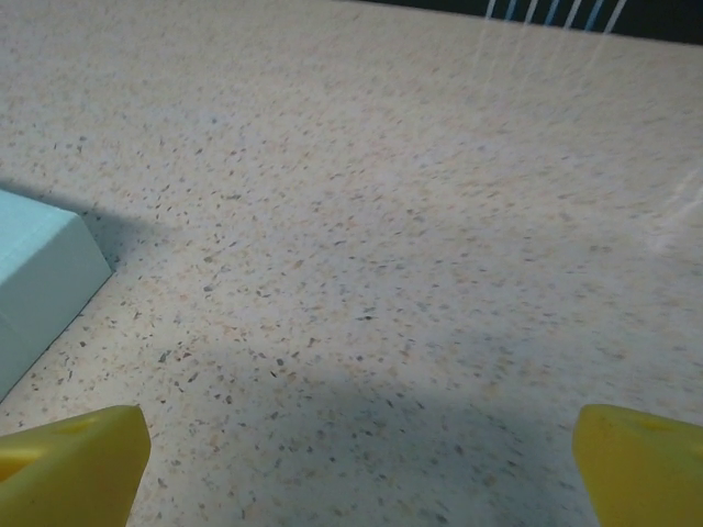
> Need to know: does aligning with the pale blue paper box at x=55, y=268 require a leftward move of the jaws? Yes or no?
Yes.
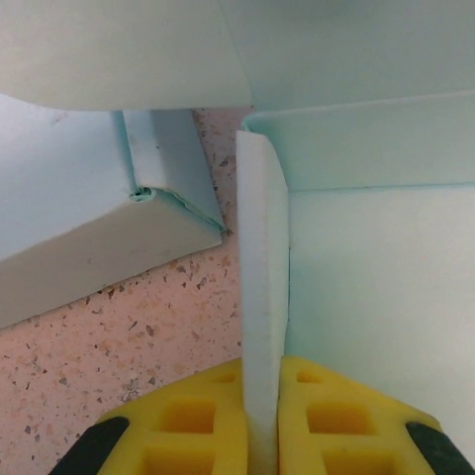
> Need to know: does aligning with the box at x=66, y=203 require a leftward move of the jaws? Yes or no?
Yes.
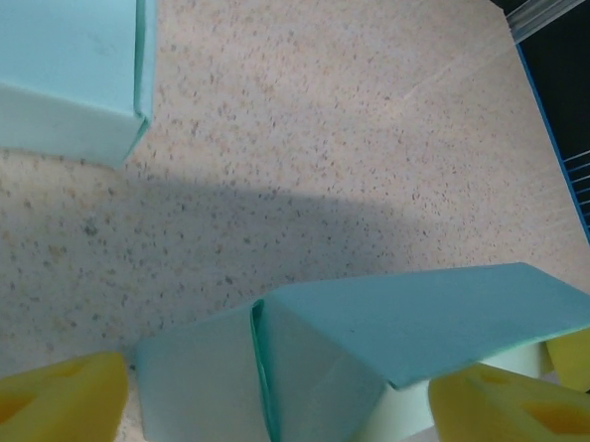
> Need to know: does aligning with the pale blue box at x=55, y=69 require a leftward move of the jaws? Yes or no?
Yes.
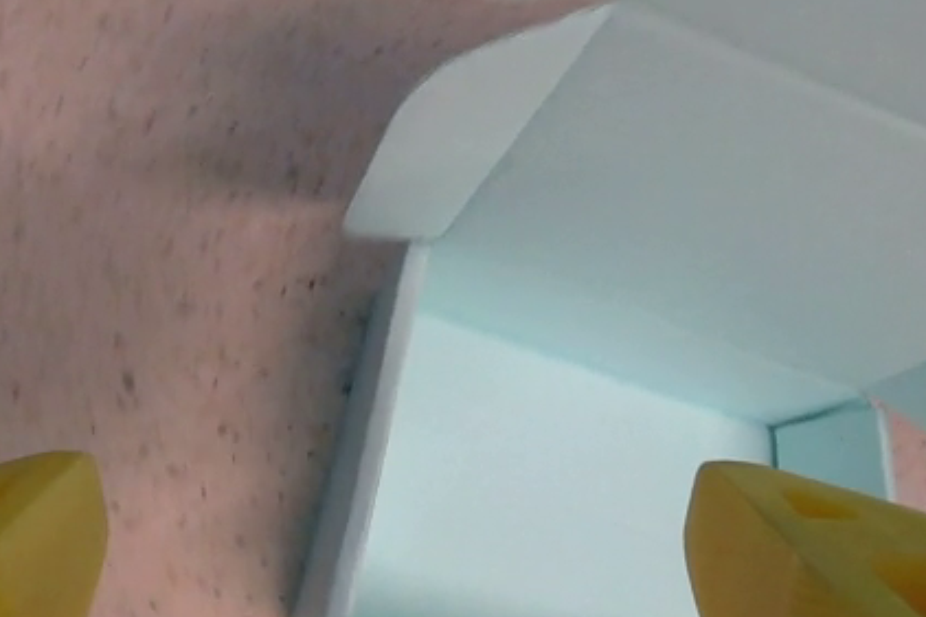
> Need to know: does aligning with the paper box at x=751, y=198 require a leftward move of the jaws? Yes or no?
No.
